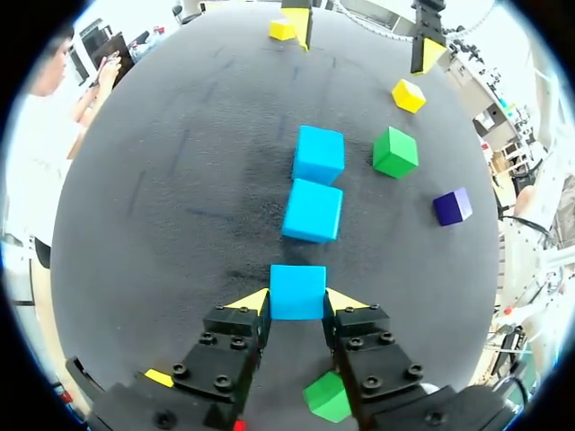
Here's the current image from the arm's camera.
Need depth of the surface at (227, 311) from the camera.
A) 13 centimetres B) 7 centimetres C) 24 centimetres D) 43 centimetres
B)
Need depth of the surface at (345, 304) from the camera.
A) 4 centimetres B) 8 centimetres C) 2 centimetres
B)
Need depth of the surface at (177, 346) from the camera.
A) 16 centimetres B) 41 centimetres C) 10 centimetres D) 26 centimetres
C)
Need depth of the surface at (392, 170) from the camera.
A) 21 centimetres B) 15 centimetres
B)
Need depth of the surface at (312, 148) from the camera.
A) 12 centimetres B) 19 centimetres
A)
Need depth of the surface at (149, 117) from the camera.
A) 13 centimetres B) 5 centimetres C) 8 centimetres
A)
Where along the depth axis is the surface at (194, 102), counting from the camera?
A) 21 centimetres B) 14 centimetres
B)
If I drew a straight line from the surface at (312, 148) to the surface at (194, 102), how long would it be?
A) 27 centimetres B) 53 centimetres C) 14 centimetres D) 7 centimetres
C)
